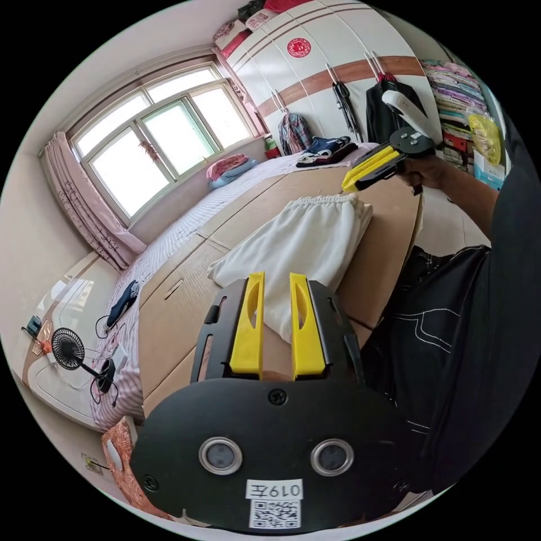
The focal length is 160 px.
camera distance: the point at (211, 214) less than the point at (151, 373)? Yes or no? no
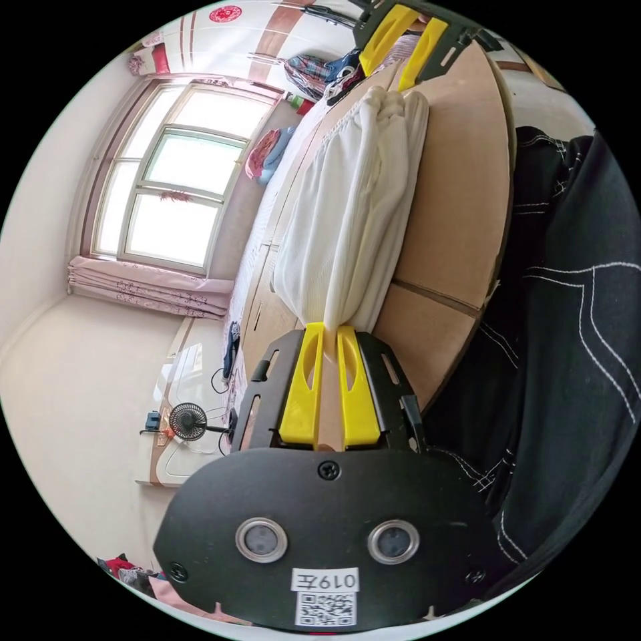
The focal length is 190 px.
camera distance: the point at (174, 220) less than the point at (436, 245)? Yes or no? no
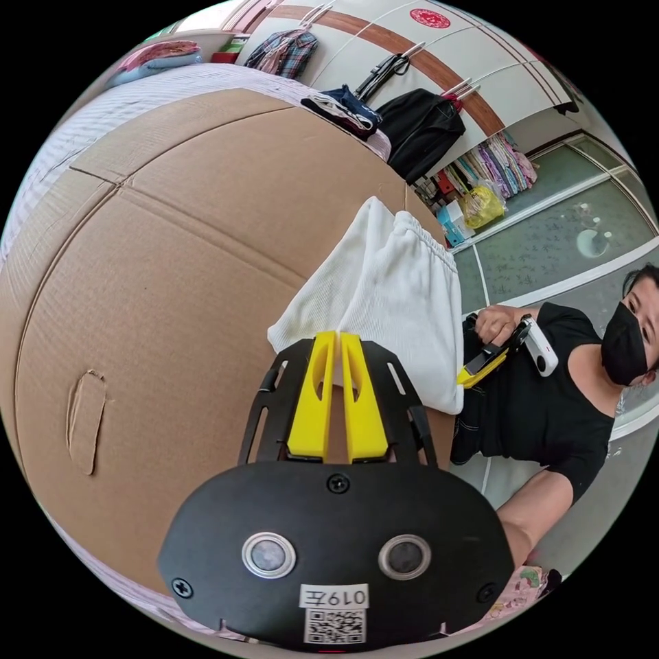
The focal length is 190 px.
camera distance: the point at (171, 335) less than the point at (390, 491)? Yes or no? no
